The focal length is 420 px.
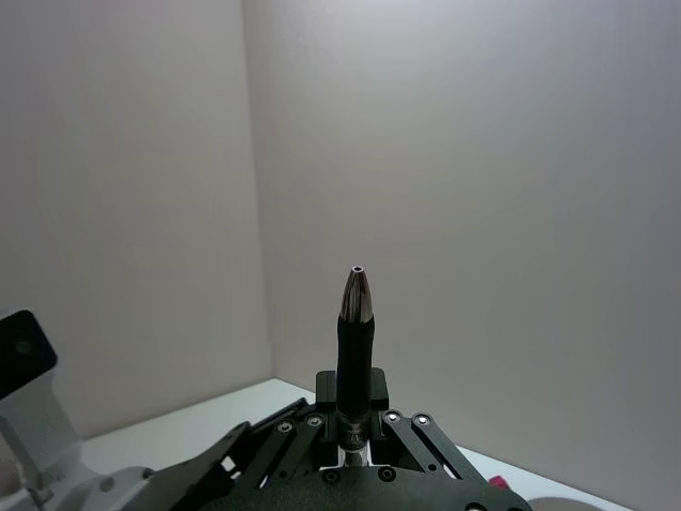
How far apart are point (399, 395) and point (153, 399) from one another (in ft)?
1.457

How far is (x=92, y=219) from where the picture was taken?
67.4 centimetres

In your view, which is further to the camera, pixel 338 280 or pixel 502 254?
pixel 338 280

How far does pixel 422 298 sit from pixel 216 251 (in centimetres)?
41.1

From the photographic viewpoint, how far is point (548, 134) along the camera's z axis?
496 millimetres

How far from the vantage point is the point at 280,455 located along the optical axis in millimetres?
129

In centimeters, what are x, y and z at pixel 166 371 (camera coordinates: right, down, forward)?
(-32.1, 21.3, 77.2)

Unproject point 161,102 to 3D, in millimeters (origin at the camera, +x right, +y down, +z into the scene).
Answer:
(-313, -268, 732)

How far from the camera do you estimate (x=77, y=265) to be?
0.666m

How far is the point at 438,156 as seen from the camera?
0.597 metres

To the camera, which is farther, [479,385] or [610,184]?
[479,385]

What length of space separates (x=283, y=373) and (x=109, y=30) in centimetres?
71.0

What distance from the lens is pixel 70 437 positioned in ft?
0.860

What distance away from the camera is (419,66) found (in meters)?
0.593

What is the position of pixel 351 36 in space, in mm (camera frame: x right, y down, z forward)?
(18, -347, 666)

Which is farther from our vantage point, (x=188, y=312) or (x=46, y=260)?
(x=188, y=312)

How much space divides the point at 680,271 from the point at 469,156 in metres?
0.267

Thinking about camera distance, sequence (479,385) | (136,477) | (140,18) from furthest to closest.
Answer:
(140,18), (479,385), (136,477)

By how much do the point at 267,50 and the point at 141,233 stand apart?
0.424 meters

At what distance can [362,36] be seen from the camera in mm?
651

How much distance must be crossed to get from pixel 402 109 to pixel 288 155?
0.905ft

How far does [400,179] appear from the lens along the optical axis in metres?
0.645

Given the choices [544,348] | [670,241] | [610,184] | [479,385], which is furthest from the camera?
[479,385]
